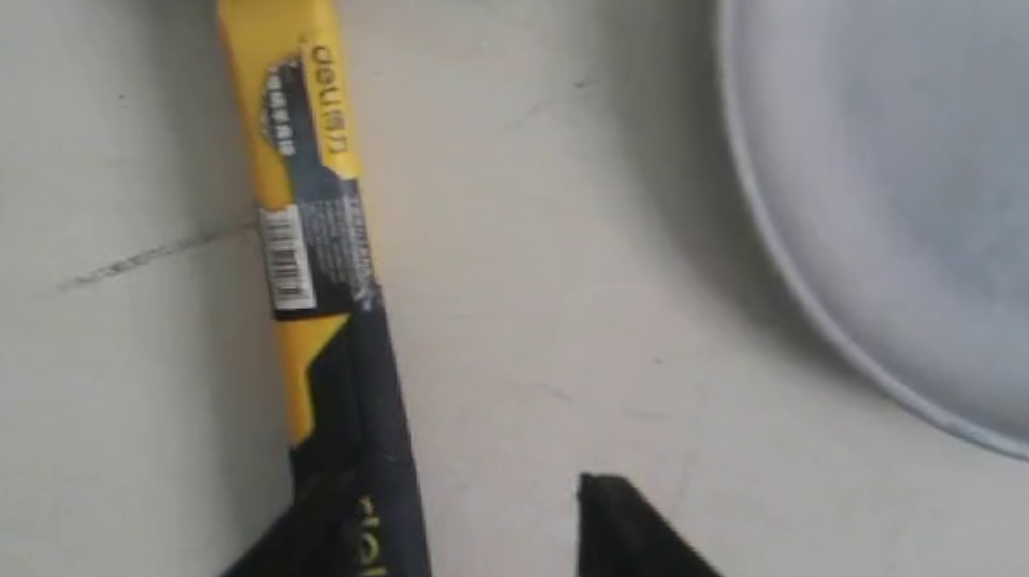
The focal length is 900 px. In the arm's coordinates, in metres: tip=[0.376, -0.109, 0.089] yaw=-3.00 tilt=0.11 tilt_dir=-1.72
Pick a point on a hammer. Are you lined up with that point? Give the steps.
Hammer: at (318, 214)
Going straight down, the gripper lands at: (461, 321)
Offset right in the picture ~ -0.032 m
Offset up in the picture ~ 0.030 m
Picture right, in the arm's axes = (cos(yaw), sin(yaw)) = (cos(-3.00), sin(-3.00)) = (-0.990, -0.141)
Picture up, in the arm's axes = (-sin(yaw), cos(yaw)) = (0.141, -0.990)
Move = offset right * picture right + offset up * picture up = -0.032 * (-0.990, -0.141) + 0.030 * (0.141, -0.990) = (0.036, -0.025) m
Target = tip + move = (0.376, -0.109) + (0.036, -0.025) = (0.412, -0.134) m
Length of the move = sqrt(0.036**2 + (-0.025)**2) = 0.044 m
Lined up (within 0.02 m)? 0.044 >= 0.02, so no
